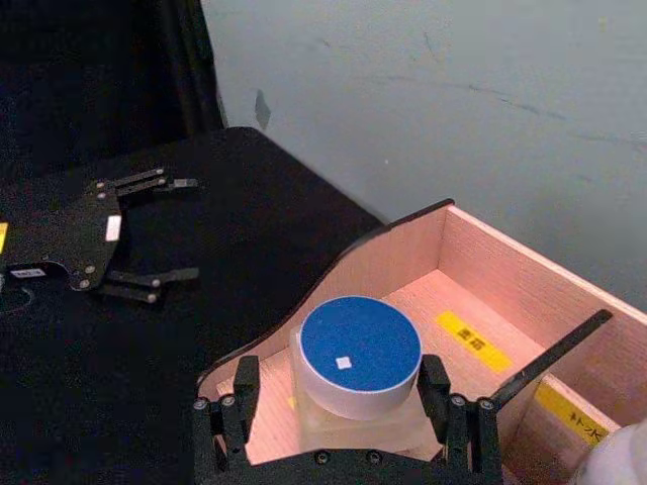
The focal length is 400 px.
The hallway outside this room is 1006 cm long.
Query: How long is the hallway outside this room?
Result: The hallway is 1006 cm long.
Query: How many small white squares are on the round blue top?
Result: There is one small white square on it.
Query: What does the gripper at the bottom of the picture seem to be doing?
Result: Picking up or placing a container
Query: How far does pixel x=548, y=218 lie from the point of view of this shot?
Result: 29.7 centimetres
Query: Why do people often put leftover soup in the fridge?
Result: The cold slows the growth of germs, so the soup stays safe to eat for longer.
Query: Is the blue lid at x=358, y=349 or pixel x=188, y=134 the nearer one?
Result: The blue lid at x=358, y=349
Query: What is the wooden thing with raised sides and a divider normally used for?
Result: Holding and sorting items
